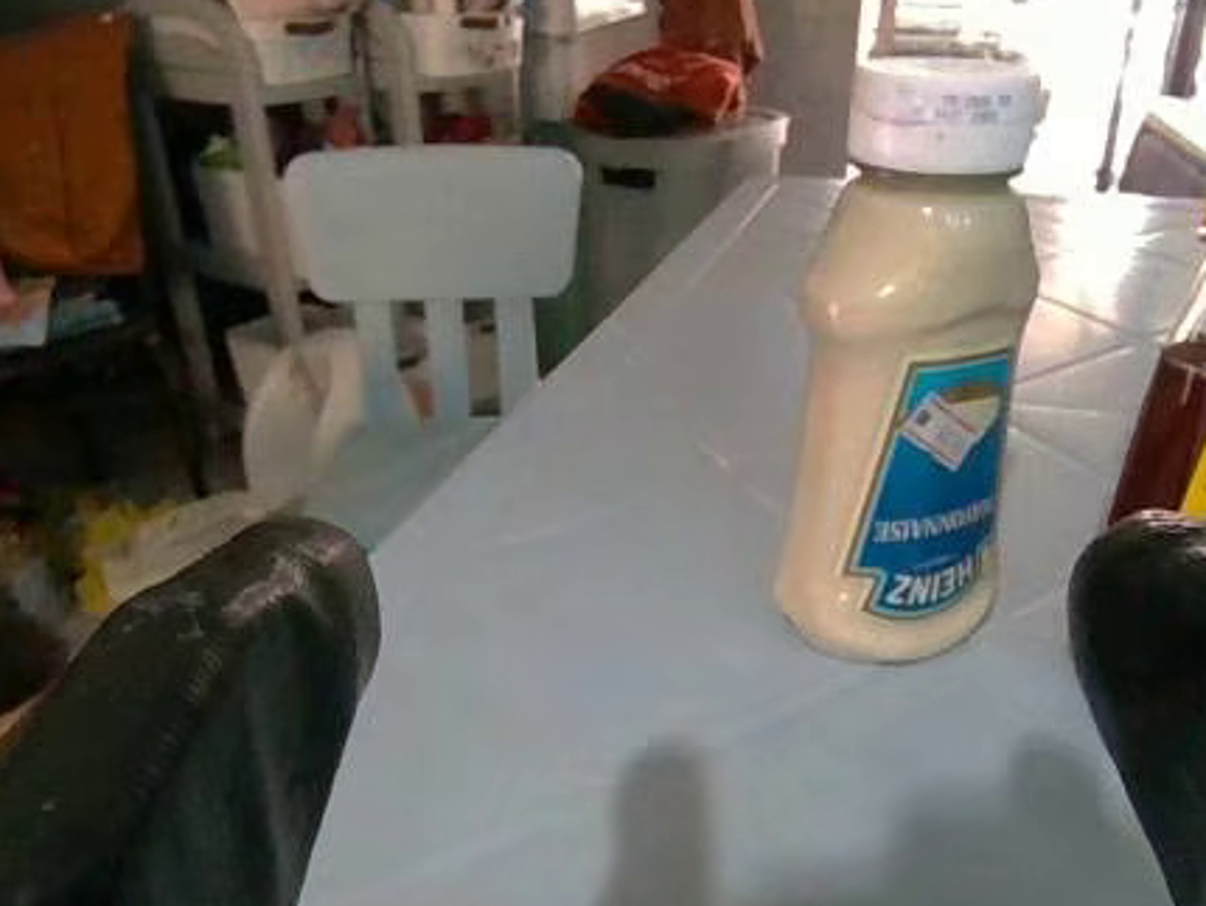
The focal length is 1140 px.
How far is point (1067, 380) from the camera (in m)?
0.463
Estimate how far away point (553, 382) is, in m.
0.469
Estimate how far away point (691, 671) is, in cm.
28.8
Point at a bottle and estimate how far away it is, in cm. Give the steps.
Pixel: (918, 290)
Endpoints: (886, 661), (940, 60)
Apparent size = √((940 − 886)² + (661 − 60)²) = 603 px
True size ≈ 13.8 cm
Depth = focal length × true size / apparent size = 1140 × 13.8 / 603 = 26.1 cm
